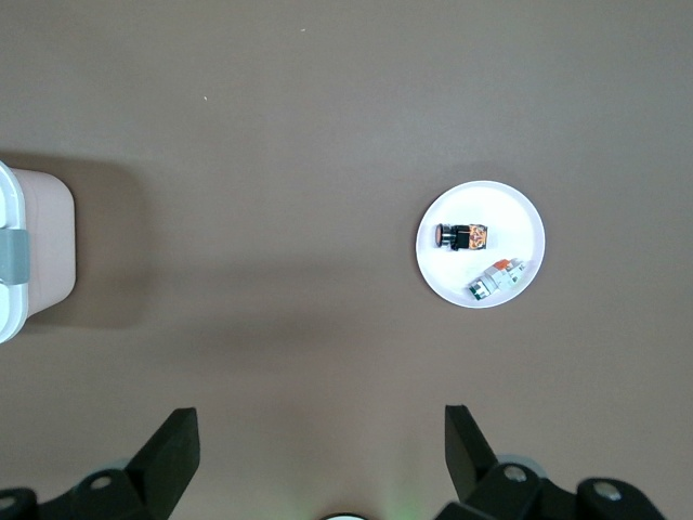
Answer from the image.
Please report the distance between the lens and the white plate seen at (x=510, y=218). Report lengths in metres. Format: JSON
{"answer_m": 0.609}
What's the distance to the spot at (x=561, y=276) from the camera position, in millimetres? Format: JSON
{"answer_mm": 623}
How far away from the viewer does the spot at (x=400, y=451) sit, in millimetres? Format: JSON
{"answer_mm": 673}
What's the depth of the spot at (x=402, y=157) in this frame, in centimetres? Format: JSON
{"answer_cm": 60.4}
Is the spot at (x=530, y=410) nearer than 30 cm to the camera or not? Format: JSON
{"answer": false}
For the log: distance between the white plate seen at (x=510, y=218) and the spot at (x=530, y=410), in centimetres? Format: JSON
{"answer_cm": 30.5}
